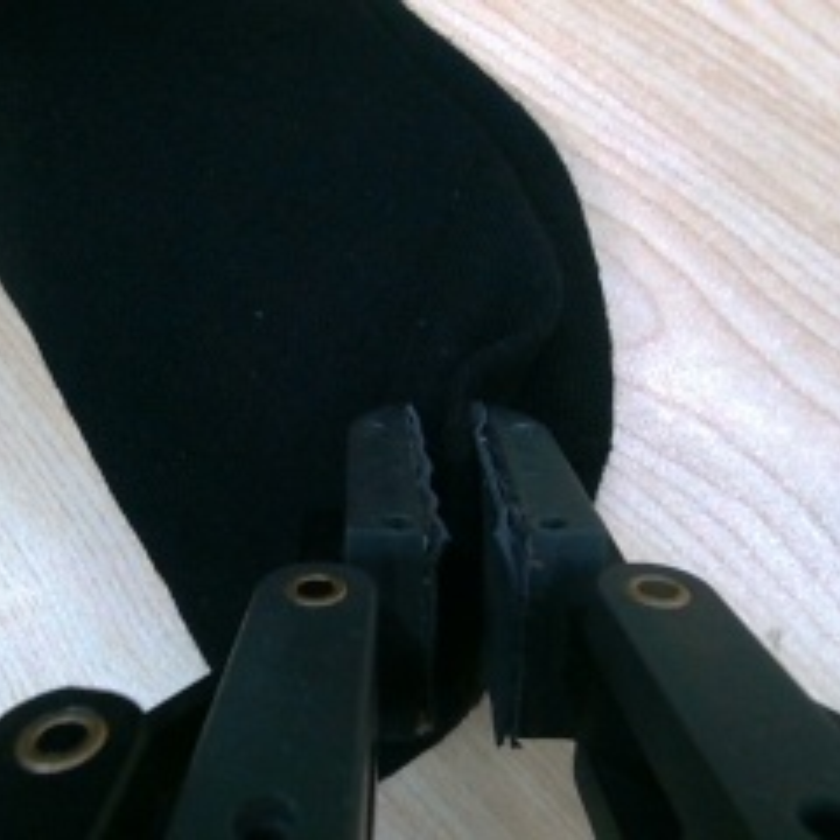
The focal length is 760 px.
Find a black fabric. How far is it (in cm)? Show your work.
Position in the image: (260, 201)
Edge pixels: (60, 387), (486, 80)
Apparent size = sqrt((486 - 60)^2 + (387 - 80)^2) = 525 px
Physical size ≈ 8.6 cm
Depth = focal length * physical size / apparent size = 760 * 8.6 / 525 = 12.4 cm
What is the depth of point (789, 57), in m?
0.122
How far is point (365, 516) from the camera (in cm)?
7.0
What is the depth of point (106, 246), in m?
0.127
